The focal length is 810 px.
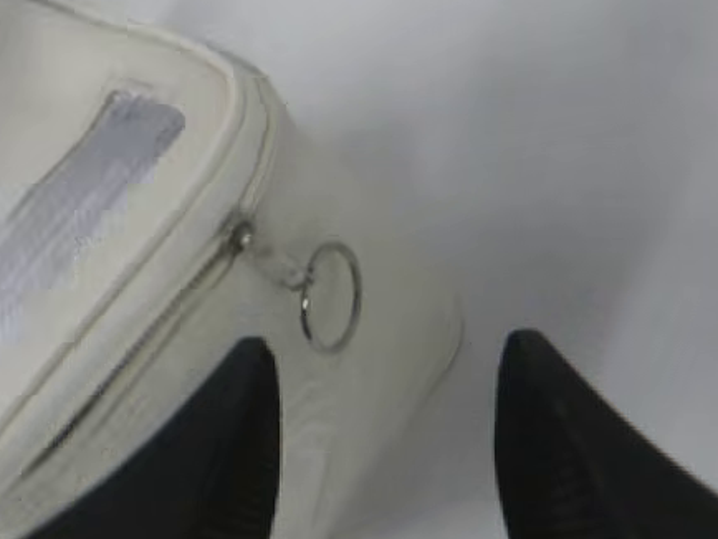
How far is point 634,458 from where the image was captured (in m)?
0.08

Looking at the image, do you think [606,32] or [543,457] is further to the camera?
[606,32]

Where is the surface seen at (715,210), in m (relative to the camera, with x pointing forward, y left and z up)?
(0.235, -0.105, 0.017)

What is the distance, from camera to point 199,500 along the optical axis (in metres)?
0.08

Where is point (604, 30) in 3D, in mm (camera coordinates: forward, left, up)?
(276, -85, 83)

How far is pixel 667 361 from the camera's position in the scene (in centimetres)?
22.5

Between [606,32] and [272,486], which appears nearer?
[272,486]

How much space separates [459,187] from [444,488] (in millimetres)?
100

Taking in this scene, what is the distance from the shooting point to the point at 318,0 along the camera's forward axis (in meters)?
0.35

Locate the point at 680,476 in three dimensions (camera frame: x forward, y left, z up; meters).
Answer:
(0.081, -0.032, -0.021)

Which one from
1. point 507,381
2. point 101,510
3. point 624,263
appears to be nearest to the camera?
point 101,510

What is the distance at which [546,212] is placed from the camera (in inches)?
10.19

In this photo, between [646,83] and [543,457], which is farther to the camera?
[646,83]

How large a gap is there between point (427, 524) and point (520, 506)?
13.8cm

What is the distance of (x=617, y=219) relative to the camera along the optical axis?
24.8 cm

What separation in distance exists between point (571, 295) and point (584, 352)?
0.02 m

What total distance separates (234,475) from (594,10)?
0.786ft

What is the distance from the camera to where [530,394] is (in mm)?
98

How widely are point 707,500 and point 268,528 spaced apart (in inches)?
2.44

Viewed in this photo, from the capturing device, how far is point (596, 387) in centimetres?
23.1

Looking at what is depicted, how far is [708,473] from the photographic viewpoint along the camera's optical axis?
0.689 feet

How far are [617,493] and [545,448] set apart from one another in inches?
0.56

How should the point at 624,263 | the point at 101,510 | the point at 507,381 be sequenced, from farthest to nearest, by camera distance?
the point at 624,263
the point at 507,381
the point at 101,510
